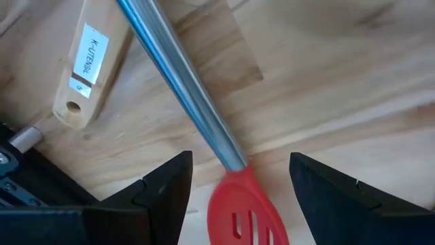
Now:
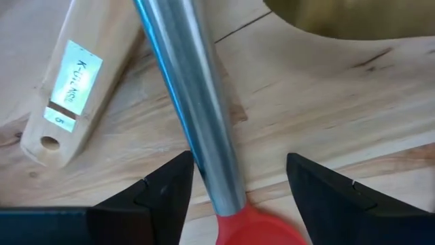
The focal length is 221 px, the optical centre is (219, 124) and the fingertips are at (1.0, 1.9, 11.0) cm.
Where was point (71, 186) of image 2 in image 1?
[116, 147]
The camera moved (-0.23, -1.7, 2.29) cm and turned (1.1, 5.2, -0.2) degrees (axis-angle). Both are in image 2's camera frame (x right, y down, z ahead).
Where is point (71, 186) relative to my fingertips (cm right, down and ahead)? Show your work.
Same point in image 1: (116, 147)
Lens distortion: small
With the camera's turn undone = (116, 147) rotated by (-1.1, -5.2, 0.2) degrees = (90, 152)
Disparity in y = 152 - 186 = -34 px
Pixels from centre = 152 - 124 = 28 px
Depth = (focal length × move down - pixels from centre × move ahead) / disparity = (221 × (-1.7) - 28 × 2.29) / (-34) = (-375.7 - 64.12) / (-34) = -439.82 / (-34) = 12.9 cm
Right of the camera ≈ -8.8 cm
Down from the camera ≈ 3.7 cm
Offset = (right, down, depth) - fingertips = (-8.8, 3.7, 12.9) - (1.0, 1.9, 11.0) = (-9.8, 1.8, 1.9) cm
Between the fingers? no
